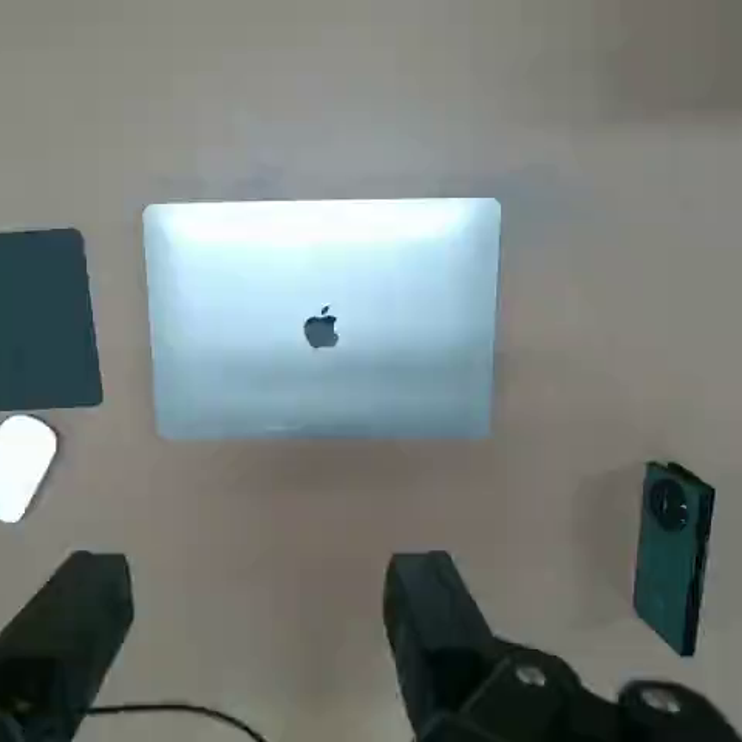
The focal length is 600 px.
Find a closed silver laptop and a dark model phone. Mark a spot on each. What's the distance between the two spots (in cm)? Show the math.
Closed silver laptop: pixel (322, 319), depth ≈ 53.1 cm
Dark model phone: pixel (673, 558), depth ≈ 52.7 cm
Offset in the image plane ≈ 37.8 cm
Depth offset = 53.1 − 52.7 = 0.4 cm
Straight-line distance = √(offset in the image plane² + depth offset²) = √(37.8² + 0.4²) = 37.8 cm
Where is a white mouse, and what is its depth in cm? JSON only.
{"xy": [14, 467], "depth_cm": 56.2}
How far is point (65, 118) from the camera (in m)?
0.51
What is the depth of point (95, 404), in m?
0.56
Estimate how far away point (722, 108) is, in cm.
49.2
